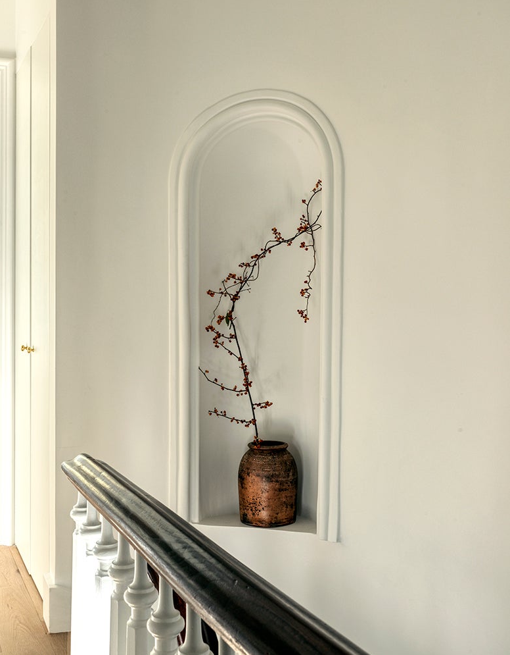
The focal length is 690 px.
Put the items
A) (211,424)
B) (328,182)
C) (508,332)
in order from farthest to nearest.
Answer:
1. (211,424)
2. (328,182)
3. (508,332)

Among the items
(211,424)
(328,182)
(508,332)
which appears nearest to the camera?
(508,332)

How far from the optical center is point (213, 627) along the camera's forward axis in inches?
25.8

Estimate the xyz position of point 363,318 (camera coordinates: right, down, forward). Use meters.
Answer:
(0.41, -0.04, 2.63)

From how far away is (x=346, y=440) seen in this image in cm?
271

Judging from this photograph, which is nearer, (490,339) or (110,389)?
(490,339)

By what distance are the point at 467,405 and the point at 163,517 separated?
162 cm

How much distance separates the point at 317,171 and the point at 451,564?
1689 mm

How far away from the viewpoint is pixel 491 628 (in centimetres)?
221

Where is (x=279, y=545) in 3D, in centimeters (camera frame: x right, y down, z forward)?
(11, 93, 295)

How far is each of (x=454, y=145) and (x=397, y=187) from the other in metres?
0.26

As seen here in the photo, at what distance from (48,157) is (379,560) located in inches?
87.8

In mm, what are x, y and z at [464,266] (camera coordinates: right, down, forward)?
(701, -204, 2301)

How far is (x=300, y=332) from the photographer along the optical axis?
319cm

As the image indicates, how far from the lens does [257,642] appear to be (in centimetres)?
59

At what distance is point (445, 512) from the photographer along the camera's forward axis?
237cm

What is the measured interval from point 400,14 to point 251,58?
0.66 meters

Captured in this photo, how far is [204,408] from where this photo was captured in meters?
3.19

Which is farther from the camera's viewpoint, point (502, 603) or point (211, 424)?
point (211, 424)

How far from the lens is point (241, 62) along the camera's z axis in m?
2.88

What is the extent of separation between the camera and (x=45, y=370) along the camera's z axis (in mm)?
3201

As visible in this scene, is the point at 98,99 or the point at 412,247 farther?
the point at 98,99

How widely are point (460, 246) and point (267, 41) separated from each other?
1.22m
